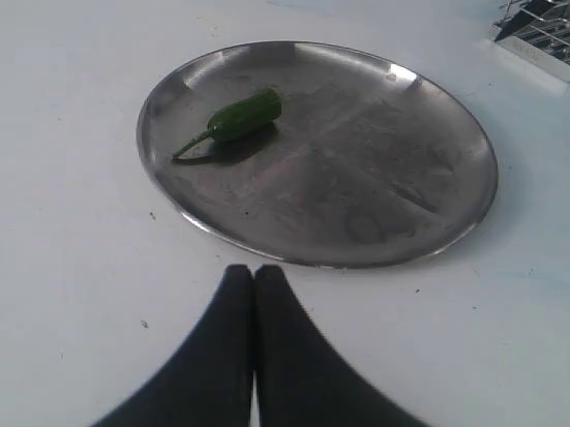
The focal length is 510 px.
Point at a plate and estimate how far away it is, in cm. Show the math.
Pixel: (383, 201)
Edges: (136, 136), (496, 172)
Span in pixels = sqrt((496 - 136)^2 + (172 - 136)^2) = 362 px
Physical span: about 25.2 cm
Depth = focal length * physical span / span in pixels = 510 * 25.2 / 362 = 35.5 cm
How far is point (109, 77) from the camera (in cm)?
43.8
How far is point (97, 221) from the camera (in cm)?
30.5
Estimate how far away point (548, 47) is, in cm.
50.9
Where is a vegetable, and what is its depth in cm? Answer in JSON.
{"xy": [246, 113], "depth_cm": 36.5}
